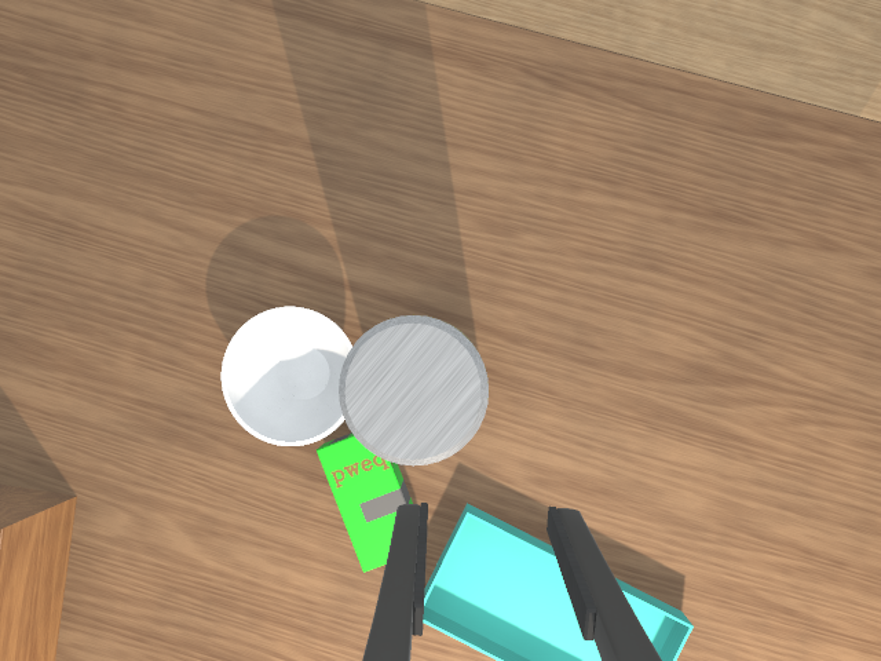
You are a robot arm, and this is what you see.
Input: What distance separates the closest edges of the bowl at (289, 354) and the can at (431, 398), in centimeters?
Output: 0.5cm.
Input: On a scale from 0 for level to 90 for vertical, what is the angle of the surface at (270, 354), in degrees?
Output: 40°.
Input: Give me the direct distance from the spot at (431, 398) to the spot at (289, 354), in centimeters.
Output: 15.1cm.
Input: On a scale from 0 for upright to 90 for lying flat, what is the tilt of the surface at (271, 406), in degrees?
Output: 46°.
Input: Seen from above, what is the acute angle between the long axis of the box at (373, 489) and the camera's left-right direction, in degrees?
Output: 69°.
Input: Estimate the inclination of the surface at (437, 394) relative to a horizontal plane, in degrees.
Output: 0°.
